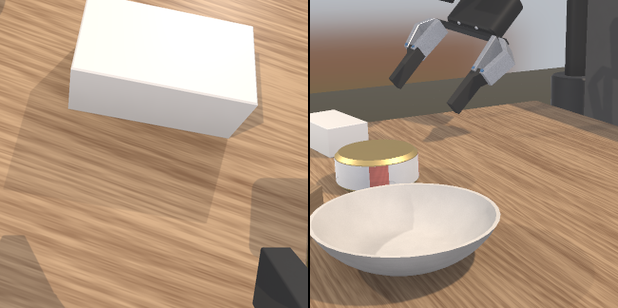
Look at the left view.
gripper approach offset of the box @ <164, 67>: 8.7 centimeters
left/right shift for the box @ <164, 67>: 3.3 centimeters right
